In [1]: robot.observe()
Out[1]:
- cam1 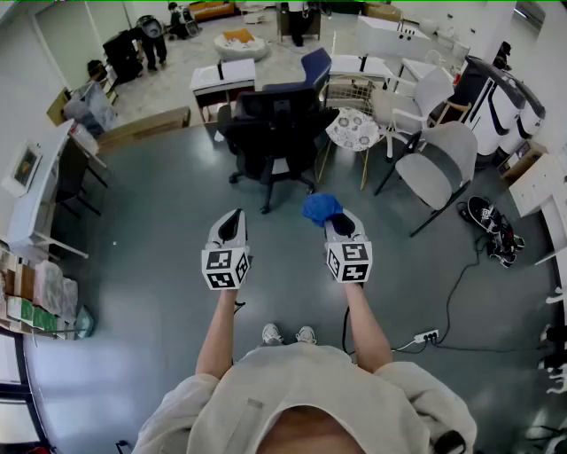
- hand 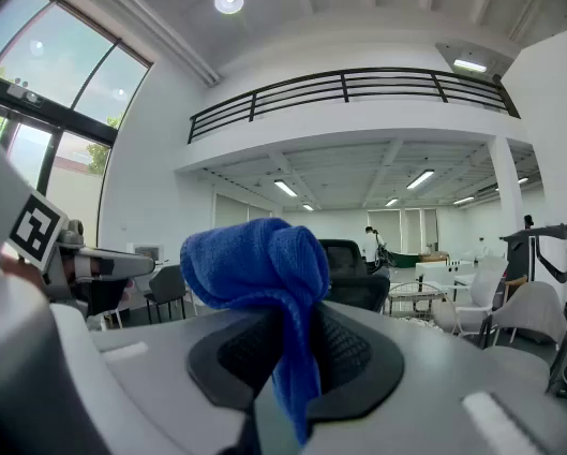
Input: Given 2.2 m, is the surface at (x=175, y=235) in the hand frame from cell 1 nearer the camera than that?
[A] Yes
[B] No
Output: [B] No
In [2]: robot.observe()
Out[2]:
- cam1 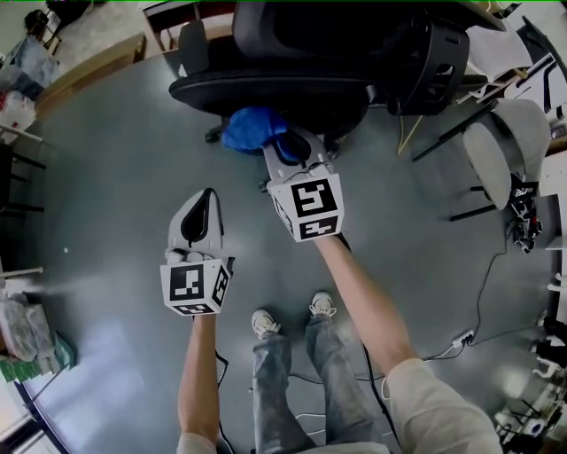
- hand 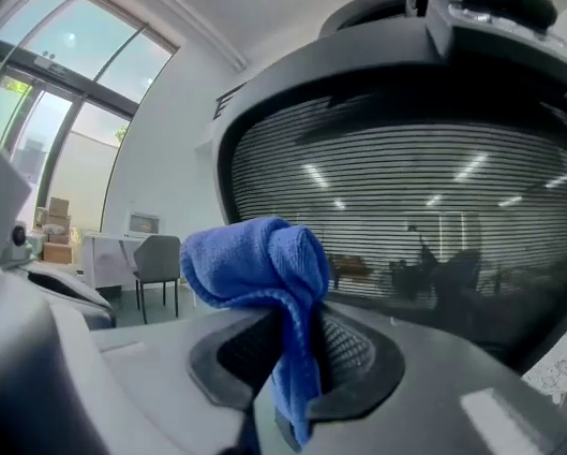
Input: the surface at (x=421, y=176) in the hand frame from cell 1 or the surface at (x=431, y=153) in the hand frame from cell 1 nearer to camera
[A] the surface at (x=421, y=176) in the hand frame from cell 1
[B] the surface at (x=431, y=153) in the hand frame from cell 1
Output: [B] the surface at (x=431, y=153) in the hand frame from cell 1
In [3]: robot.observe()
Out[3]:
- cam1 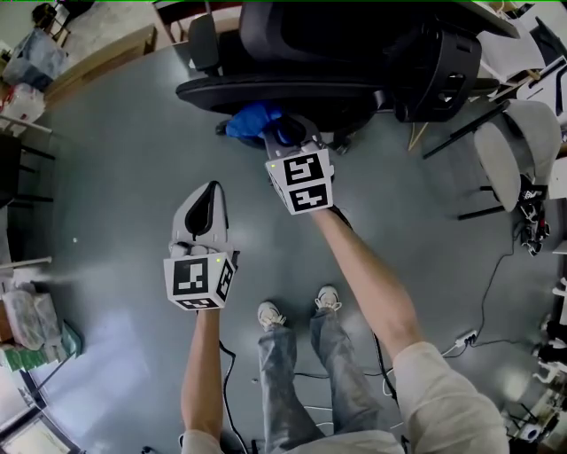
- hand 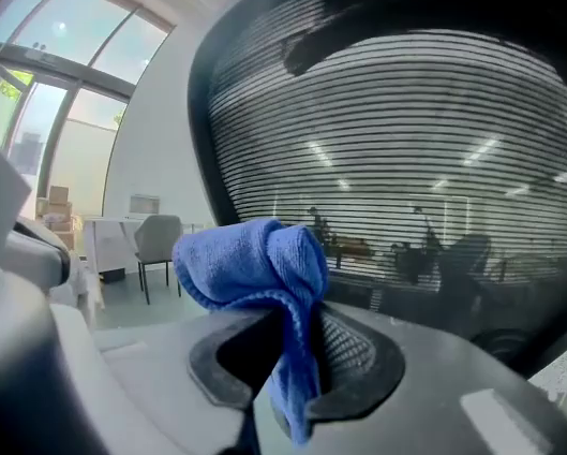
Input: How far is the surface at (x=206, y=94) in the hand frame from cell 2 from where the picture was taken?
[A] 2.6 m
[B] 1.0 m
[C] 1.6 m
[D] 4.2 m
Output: [A] 2.6 m
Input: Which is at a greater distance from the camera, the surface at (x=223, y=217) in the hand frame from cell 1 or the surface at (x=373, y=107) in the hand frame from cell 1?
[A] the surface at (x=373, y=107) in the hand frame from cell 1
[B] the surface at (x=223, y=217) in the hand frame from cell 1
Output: [B] the surface at (x=223, y=217) in the hand frame from cell 1
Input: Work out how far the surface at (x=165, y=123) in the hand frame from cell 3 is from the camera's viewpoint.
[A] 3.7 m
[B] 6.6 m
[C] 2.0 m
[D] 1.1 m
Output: [C] 2.0 m
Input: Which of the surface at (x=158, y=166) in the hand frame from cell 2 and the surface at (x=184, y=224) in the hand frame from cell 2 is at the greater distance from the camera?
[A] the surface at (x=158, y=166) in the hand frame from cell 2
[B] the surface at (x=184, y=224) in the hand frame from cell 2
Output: [B] the surface at (x=184, y=224) in the hand frame from cell 2
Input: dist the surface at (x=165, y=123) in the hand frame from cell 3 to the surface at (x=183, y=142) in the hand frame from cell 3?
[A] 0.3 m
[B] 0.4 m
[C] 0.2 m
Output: [B] 0.4 m
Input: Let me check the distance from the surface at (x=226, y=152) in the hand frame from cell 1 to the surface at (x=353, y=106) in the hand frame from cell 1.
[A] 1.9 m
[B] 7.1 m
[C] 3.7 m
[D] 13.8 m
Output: [A] 1.9 m
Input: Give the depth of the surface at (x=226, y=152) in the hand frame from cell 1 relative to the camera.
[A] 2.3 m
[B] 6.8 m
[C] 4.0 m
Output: [A] 2.3 m
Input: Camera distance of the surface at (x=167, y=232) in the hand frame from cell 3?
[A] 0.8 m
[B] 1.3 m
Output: [B] 1.3 m
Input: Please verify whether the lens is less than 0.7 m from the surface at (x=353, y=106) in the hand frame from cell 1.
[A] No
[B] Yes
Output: [A] No
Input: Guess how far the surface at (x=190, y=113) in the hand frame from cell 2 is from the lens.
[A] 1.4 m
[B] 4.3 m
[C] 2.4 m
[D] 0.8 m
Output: [C] 2.4 m
